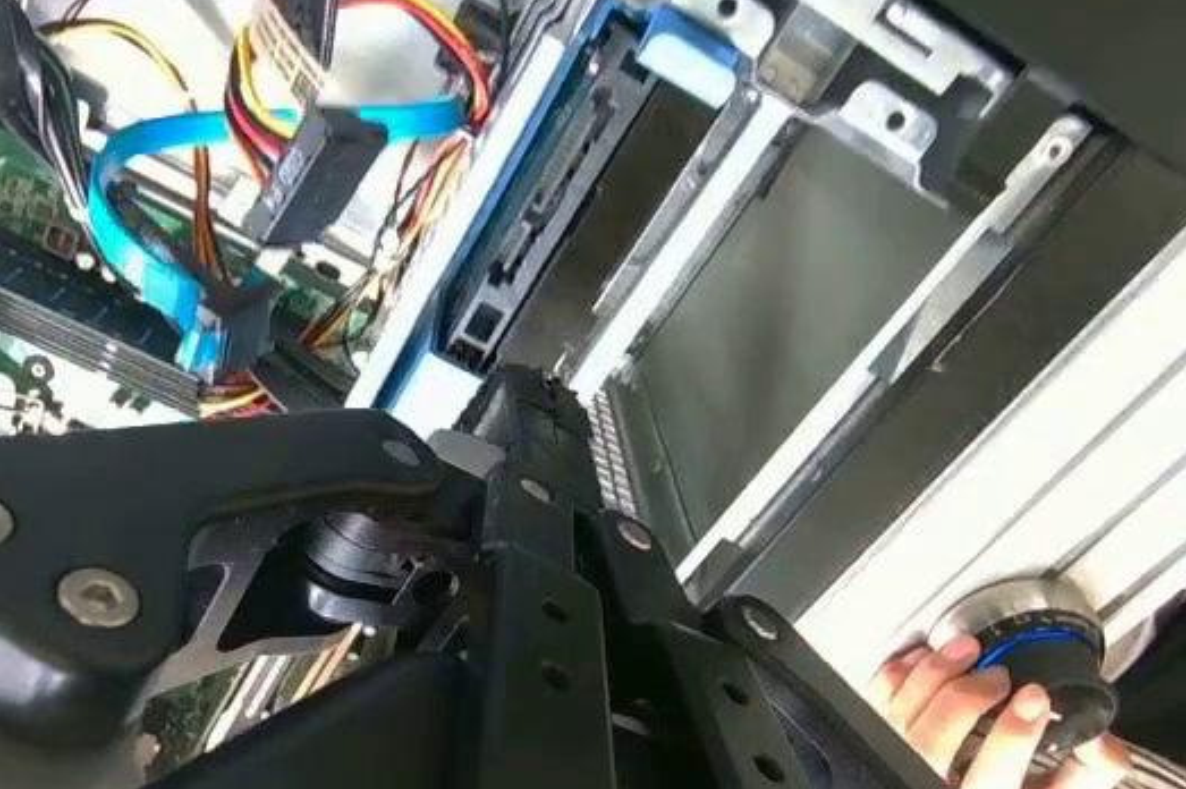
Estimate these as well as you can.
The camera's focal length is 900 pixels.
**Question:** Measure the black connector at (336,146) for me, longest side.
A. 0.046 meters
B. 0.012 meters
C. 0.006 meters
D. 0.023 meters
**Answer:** D. 0.023 meters

